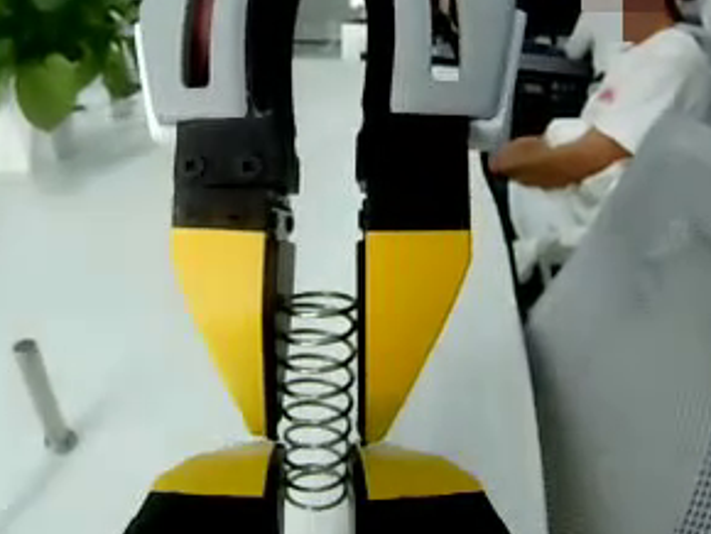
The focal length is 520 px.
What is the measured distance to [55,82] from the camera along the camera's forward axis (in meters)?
0.470

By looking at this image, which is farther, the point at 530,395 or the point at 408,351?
the point at 530,395

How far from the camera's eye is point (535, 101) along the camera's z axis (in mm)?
2322

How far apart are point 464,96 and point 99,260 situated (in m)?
0.348

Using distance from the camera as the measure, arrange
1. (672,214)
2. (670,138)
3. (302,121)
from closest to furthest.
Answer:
(672,214)
(670,138)
(302,121)

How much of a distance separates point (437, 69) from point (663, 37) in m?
1.042

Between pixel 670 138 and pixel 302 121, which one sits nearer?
pixel 670 138

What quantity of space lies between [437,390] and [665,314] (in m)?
0.121

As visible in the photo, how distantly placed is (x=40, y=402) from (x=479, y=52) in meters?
0.213

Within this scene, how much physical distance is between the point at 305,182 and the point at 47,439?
0.394m

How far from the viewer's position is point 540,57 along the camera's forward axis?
228.6cm

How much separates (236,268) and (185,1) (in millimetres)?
59

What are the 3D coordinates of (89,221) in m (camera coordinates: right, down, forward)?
(-0.243, -0.039, 0.431)

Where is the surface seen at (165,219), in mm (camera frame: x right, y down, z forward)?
(-170, -42, 443)

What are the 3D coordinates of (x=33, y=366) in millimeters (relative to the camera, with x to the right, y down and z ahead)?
(-130, 44, 181)

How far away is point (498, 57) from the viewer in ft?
0.316

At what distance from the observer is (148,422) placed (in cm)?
23.0

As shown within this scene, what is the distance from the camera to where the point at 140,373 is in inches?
10.22

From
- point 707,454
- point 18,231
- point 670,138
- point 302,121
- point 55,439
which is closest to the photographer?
point 707,454

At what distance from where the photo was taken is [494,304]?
340mm

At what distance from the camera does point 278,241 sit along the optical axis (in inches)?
4.21

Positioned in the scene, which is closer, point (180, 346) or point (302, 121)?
point (180, 346)

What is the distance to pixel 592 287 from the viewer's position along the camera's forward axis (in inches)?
10.61
